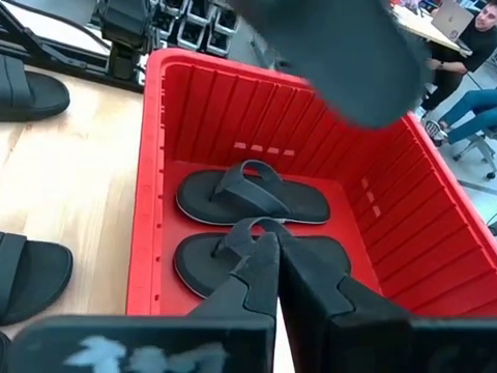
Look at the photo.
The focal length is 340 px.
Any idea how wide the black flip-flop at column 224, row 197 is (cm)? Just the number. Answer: 10.1
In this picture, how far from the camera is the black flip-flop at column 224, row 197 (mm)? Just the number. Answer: 543
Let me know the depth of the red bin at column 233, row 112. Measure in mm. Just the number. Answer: 532
